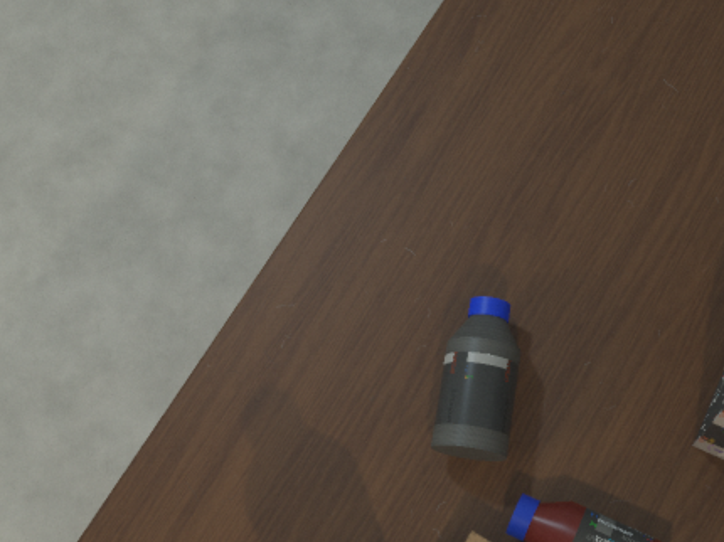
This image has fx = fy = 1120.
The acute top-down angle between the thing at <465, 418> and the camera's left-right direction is 80 deg.
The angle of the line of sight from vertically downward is 20 deg.
